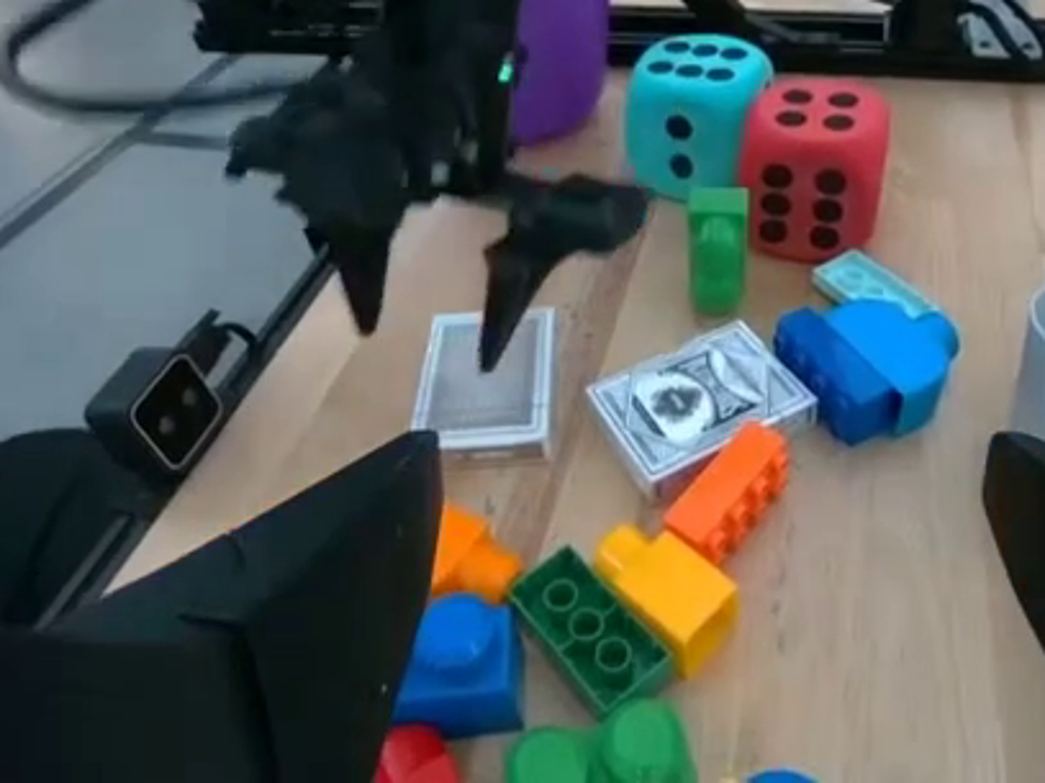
- If the robot grabbed the red die at pixel [817, 124] when it meant to grab the green brick at pixel [612, 658], did it err to the left or right?
- Right
- Suppose the robot picks up the blue brick at pixel [851, 388], then the green brick at pixel [612, 658]. Which way does its hand move between the picks, right or left?
- Left
- If one arm comes in from the left edge of the photo and another from the right, which arm is nearer to the red die at pixel [817, 124], right or left?
- Right
- Would shoving the blue brick at pixel [851, 388] rightward bring it closer to the middle of the picture?
- No
